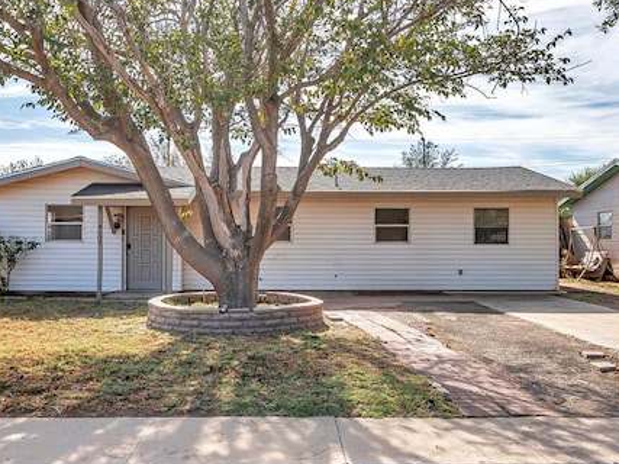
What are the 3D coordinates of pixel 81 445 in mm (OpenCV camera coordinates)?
(-1581, 1485, 3783)

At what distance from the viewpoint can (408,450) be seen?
148 inches

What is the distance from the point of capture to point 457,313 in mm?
10755

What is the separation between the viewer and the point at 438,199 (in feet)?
47.8

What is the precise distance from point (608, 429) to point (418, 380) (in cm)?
171

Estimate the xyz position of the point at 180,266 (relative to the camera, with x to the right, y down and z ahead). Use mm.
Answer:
(-3295, 871, 14087)

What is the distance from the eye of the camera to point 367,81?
7.48 m

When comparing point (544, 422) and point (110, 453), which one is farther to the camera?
point (544, 422)

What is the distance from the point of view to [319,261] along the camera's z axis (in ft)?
48.9

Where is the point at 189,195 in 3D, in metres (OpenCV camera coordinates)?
(-2.87, -0.88, 13.20)

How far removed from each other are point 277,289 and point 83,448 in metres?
11.1

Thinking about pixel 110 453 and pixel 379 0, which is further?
pixel 379 0

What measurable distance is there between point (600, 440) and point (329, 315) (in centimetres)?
609

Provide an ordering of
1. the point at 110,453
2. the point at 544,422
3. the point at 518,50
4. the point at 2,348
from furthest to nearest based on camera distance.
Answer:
the point at 518,50 → the point at 2,348 → the point at 544,422 → the point at 110,453

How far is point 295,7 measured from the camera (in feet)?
27.2

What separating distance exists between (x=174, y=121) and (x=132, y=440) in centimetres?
507

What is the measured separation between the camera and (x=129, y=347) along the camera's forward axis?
701 cm

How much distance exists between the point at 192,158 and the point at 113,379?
3.52 metres

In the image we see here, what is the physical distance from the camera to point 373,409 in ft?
15.1

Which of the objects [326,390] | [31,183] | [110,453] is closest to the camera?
[110,453]

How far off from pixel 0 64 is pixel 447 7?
6.12 m

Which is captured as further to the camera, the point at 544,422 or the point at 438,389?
the point at 438,389

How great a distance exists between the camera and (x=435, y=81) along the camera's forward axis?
8.31 metres
